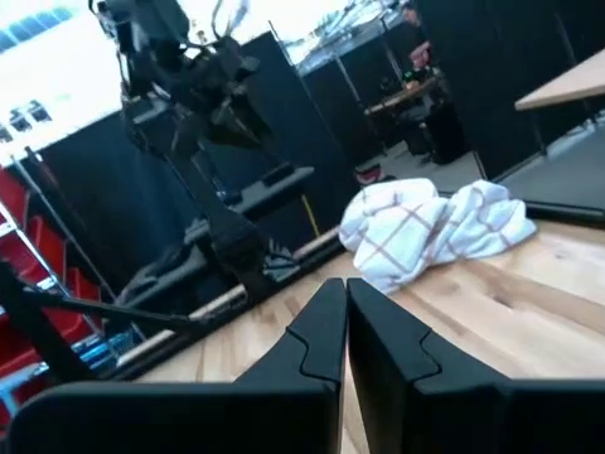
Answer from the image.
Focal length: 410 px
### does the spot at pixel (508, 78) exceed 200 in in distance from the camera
No.

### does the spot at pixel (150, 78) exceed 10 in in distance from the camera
Yes.

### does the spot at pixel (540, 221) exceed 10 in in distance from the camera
Yes.

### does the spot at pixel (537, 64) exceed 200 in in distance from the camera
No.

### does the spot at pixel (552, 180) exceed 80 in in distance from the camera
Yes.

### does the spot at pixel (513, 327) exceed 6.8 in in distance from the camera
Yes.

